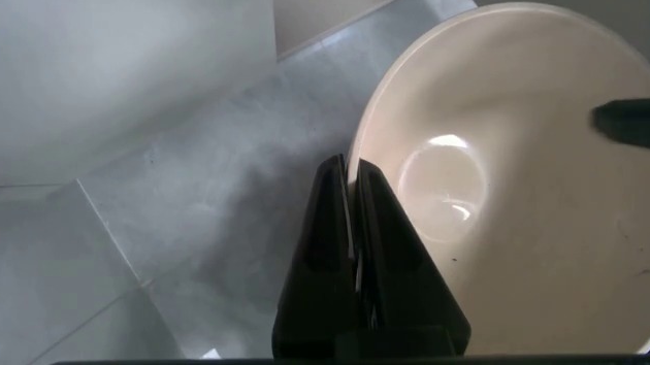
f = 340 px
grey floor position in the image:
(x=201, y=202)
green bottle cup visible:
no
